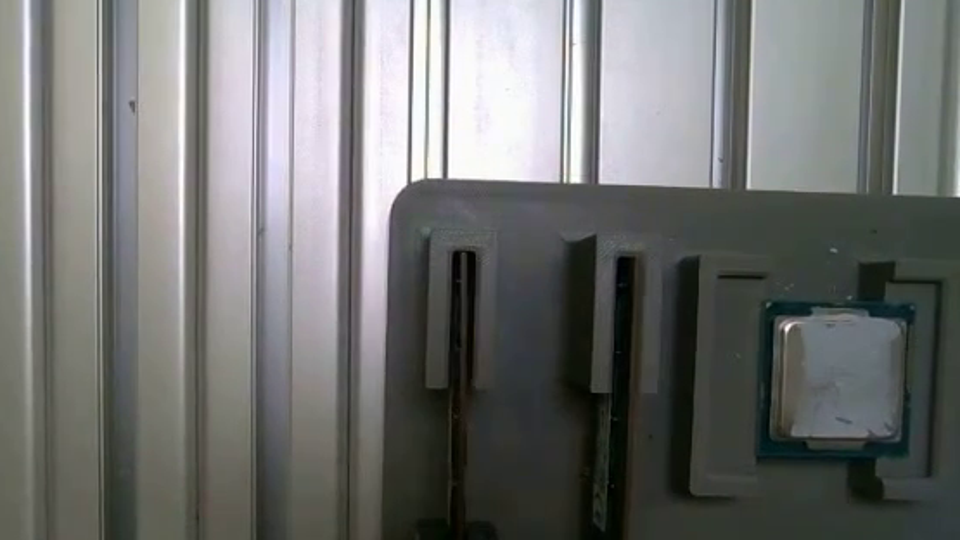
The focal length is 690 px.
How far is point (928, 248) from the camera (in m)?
0.17
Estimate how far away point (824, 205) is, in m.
0.17
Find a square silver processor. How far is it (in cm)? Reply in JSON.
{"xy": [839, 374], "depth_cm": 15.7}
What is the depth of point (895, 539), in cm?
17.0
